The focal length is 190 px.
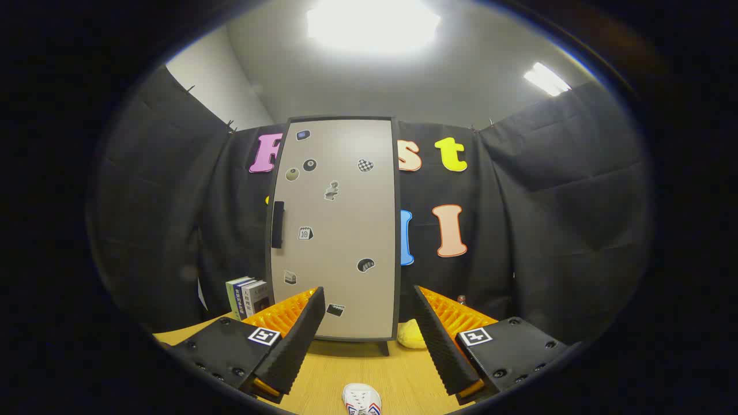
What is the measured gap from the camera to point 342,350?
48.5 centimetres

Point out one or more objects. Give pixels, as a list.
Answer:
- bench [398, 374]
- handle [277, 225]
- cabinet [338, 230]
- shoe [361, 399]

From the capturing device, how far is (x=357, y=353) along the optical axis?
477 millimetres
